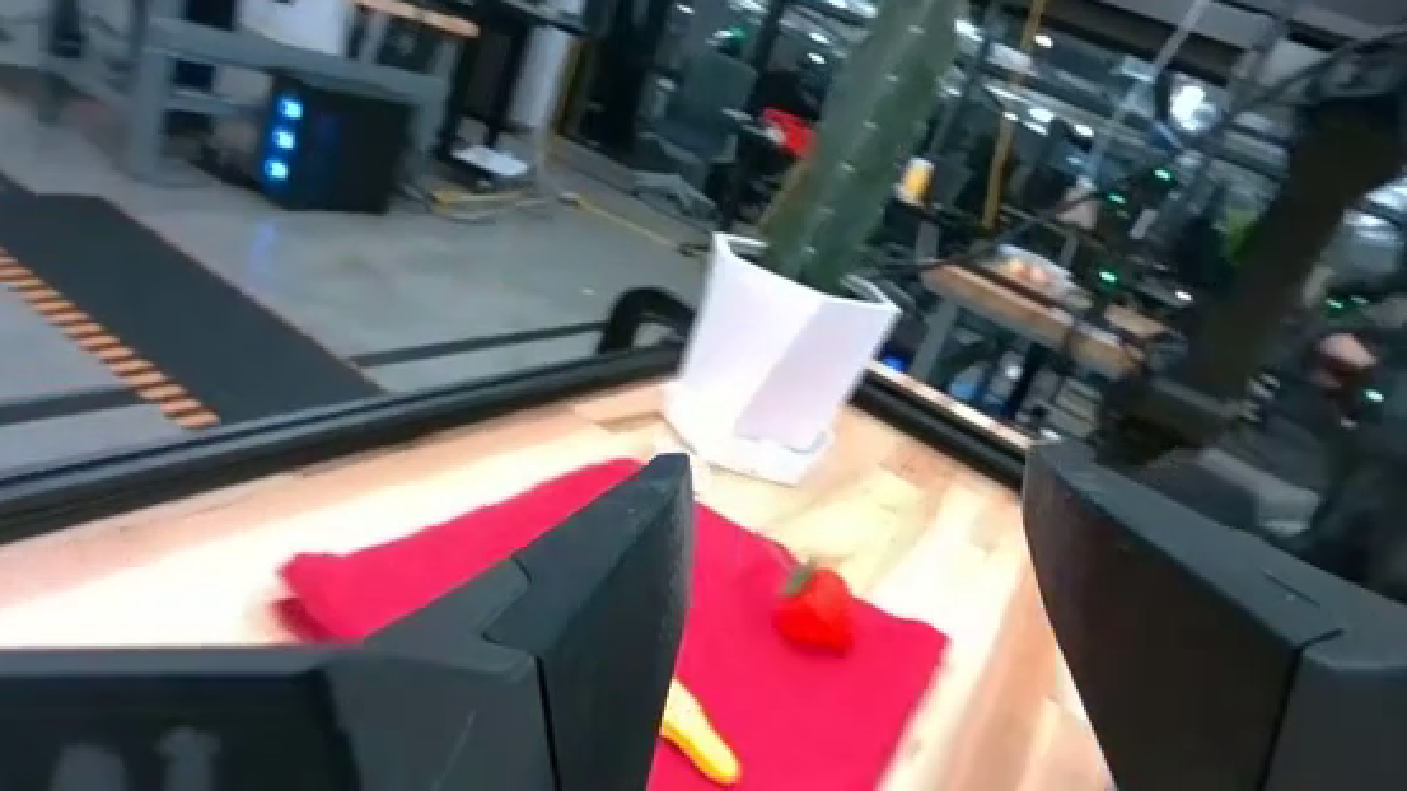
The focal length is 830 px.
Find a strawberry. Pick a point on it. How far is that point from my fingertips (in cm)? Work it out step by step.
Where the fingertips would meet: at (856, 485), depth ≈ 11.0 cm
Strawberry: at (812, 611), depth ≈ 41.1 cm
Ahead = object depth − fingertip depth = 41.1 − 11.0 = 30.1 cm
Right of the fingertips ≈ 0.7 cm
Down from the fingertips ≈ 11.6 cm
Distance = √(ahead² + right² + down²) = √(30.1² + 0.7² + 11.6²) = 32.3 cm
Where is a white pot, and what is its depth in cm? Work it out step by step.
Location: (784, 342)
Edge pixels: (732, 468), (802, 285)
Span in the image = √((802 − 732)² + (468 − 285)²) = 196 px
Real span ≈ 14.0 cm
Depth = focal length × real span / span in the image = 830 × 14.0 / 196 = 59.3 cm
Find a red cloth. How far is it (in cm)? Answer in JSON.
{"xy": [807, 710], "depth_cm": 37.6}
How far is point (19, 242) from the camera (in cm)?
208.6
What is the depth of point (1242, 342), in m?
0.649
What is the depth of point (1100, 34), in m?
4.493
